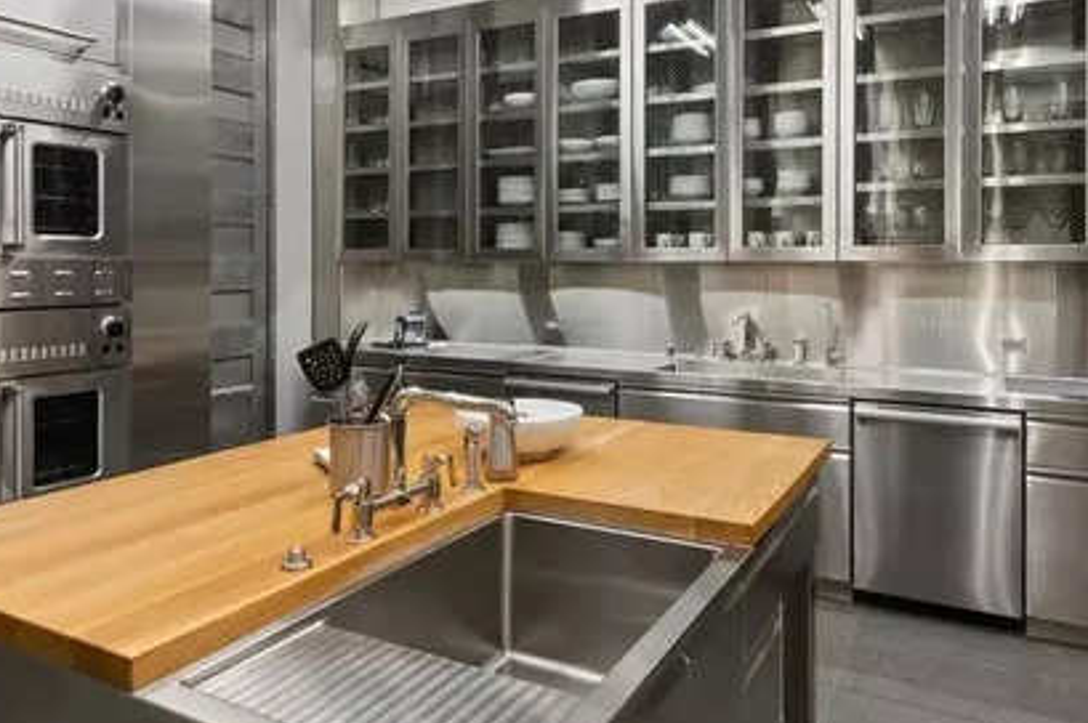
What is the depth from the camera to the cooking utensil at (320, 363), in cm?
155.7
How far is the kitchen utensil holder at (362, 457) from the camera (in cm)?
145.6
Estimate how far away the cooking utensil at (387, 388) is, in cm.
153.2
